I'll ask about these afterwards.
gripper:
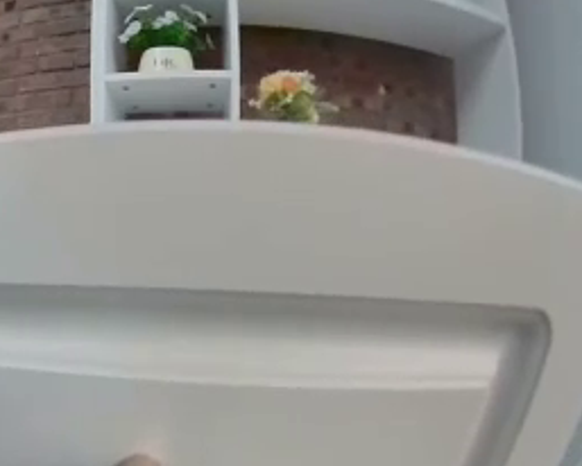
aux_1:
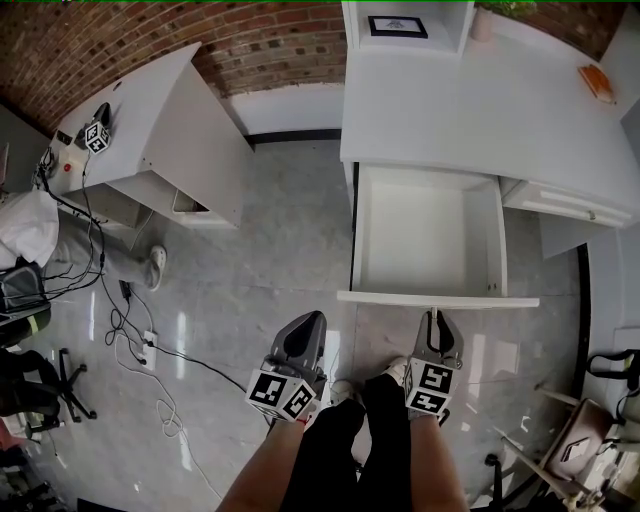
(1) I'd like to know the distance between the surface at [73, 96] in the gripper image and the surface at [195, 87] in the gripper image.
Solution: Approx. 45.6 cm
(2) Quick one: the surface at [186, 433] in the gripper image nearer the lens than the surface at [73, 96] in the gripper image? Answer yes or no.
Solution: Yes
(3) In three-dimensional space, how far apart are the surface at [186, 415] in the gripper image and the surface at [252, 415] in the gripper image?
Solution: Approx. 1.9 cm
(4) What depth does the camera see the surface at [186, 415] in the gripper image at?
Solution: Approx. 8.7 cm
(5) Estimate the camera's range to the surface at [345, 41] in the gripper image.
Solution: Approx. 108.8 cm
